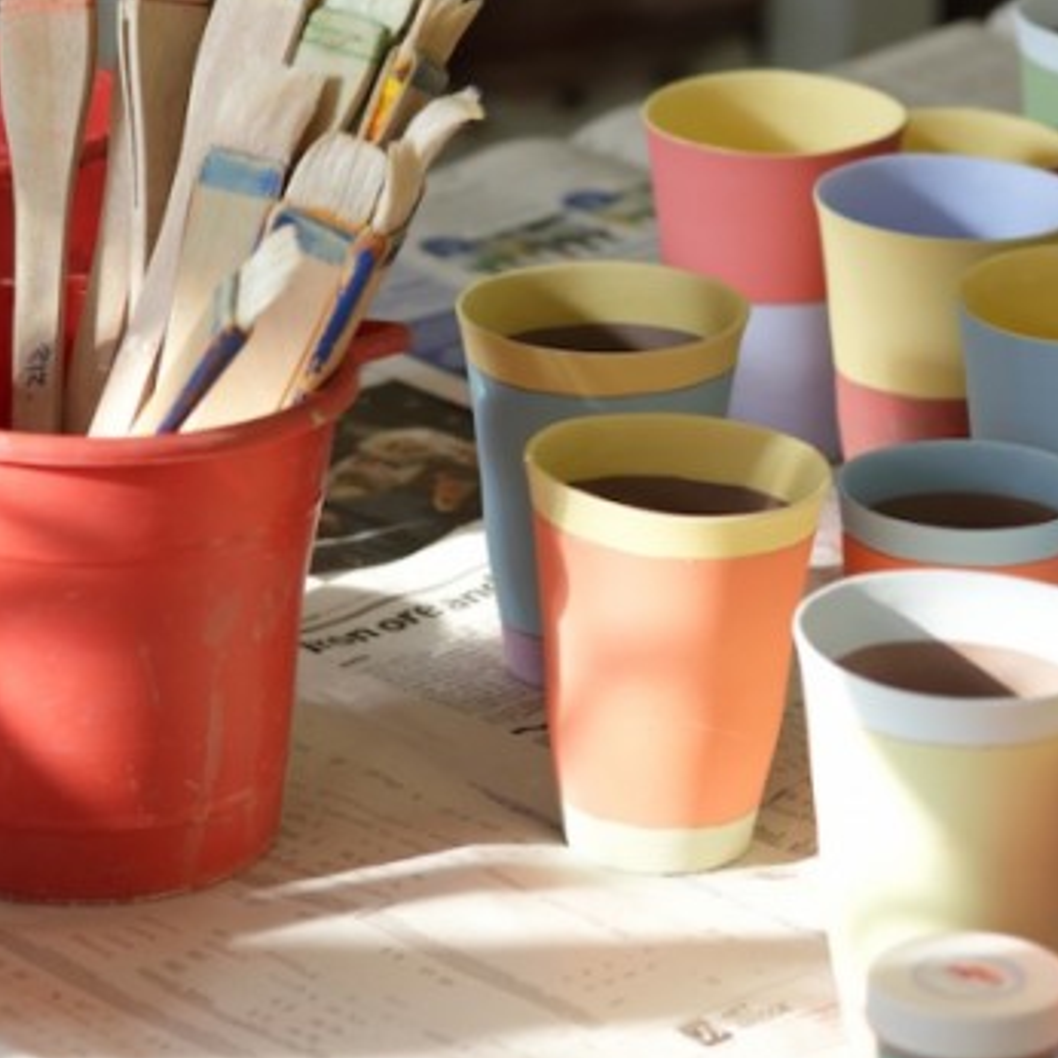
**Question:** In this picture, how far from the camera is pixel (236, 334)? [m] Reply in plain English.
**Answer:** The camera sees pixel (236, 334) at a depth of 1.105 m.

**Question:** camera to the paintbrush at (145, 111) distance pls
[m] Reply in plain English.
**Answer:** The estimated depth of the paintbrush at (145, 111) from the camera is 1.188 m.

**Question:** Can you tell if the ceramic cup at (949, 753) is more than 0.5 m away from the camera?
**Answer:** Yes.

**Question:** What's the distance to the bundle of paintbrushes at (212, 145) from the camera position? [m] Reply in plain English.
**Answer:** Relative to the camera, the bundle of paintbrushes at (212, 145) sits at a depth of 1.162 m.

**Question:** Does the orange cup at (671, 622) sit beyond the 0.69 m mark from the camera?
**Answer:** Yes.

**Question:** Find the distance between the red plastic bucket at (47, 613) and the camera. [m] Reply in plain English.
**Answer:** Seen from the camera, the red plastic bucket at (47, 613) lies at a depth of 1.130 m.

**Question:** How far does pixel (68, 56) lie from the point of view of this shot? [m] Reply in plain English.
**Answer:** The distance between the lens and pixel (68, 56) is 1.182 m.

